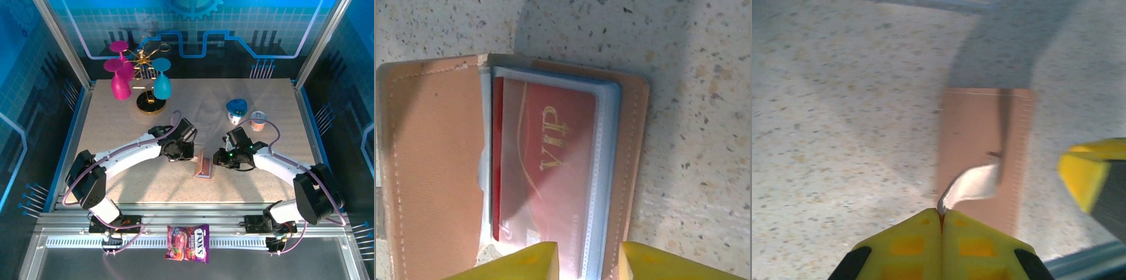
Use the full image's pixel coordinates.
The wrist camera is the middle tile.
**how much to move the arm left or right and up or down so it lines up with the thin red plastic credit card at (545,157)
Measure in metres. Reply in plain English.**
In the plane perpendicular to the gripper's axis, the tool must move to align with the thin red plastic credit card at (545,157) by 0.018 metres left and 0.000 metres up.

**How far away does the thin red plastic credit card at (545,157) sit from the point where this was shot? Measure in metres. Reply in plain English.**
From where the picture was taken, the thin red plastic credit card at (545,157) is about 0.143 metres away.

